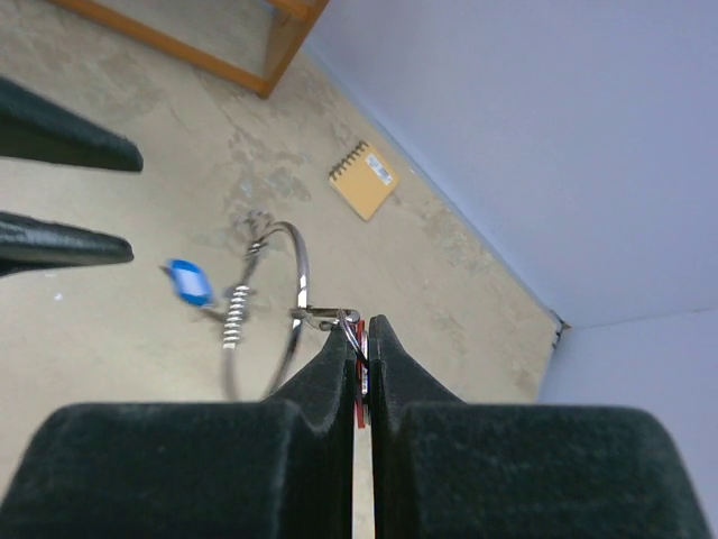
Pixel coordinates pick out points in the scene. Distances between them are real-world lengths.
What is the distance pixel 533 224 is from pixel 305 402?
0.72 metres

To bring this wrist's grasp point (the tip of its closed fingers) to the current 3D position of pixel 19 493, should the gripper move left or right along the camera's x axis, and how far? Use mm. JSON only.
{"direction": "left", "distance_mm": 23}

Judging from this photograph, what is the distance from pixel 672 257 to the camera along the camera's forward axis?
649mm

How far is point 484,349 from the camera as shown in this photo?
0.71 meters

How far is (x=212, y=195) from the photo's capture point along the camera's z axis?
1.735ft

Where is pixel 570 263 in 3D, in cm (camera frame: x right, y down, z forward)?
(34.9, -2.1, 75.1)

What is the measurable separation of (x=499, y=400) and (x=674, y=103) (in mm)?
468

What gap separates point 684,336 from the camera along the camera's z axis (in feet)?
2.22

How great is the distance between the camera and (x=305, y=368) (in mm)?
96

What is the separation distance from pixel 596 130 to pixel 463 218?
249mm

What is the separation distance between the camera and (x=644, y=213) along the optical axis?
622 mm

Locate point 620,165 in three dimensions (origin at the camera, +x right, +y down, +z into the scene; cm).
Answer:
(34.4, -14.8, 59.0)

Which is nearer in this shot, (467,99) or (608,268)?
(467,99)

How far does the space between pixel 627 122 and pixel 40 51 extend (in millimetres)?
681

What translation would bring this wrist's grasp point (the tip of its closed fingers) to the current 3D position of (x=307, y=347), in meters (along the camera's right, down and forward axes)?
(-0.072, 0.074, 0.399)

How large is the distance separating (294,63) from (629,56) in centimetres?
43.7

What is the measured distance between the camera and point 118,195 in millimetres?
471

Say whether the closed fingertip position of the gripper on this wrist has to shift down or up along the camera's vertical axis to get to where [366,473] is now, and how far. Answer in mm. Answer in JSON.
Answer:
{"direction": "down", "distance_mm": 33}

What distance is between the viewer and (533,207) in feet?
2.32

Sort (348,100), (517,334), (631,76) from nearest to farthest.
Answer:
1. (631,76)
2. (348,100)
3. (517,334)

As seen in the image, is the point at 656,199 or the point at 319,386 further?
the point at 656,199

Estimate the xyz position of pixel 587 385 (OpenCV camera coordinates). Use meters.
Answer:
(0.376, 0.188, 0.744)

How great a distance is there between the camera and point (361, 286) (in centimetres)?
61.4

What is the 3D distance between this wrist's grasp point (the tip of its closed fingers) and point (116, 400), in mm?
384

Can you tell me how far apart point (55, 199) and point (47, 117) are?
1.338 ft

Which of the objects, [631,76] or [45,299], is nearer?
[45,299]

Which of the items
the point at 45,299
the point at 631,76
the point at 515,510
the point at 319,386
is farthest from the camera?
the point at 631,76
